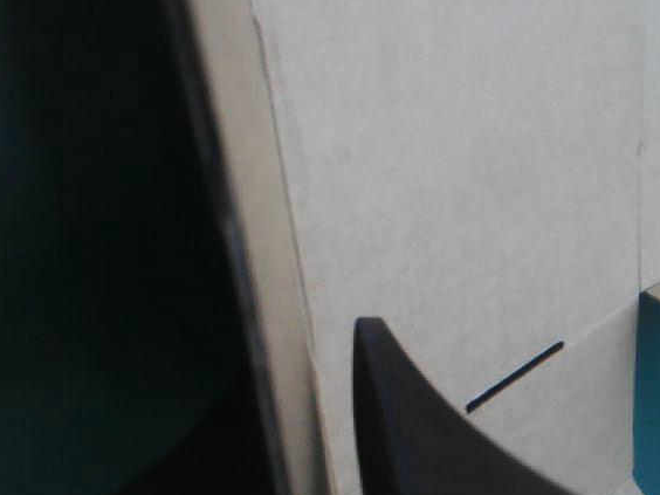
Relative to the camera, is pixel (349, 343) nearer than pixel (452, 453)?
No
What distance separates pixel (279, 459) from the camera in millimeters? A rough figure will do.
79
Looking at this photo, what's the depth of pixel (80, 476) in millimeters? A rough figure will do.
154
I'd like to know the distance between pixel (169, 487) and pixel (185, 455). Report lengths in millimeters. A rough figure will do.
8
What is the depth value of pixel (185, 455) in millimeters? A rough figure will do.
74
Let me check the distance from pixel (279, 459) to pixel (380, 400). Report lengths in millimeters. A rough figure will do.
17
